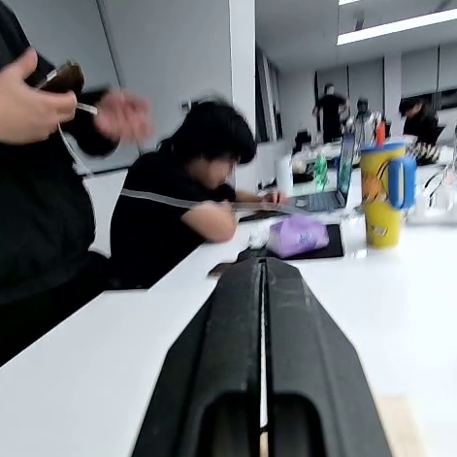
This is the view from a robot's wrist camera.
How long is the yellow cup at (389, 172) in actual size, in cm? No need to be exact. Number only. 20
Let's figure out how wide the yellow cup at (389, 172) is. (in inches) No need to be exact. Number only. 4
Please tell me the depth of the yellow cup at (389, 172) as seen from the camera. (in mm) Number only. 551
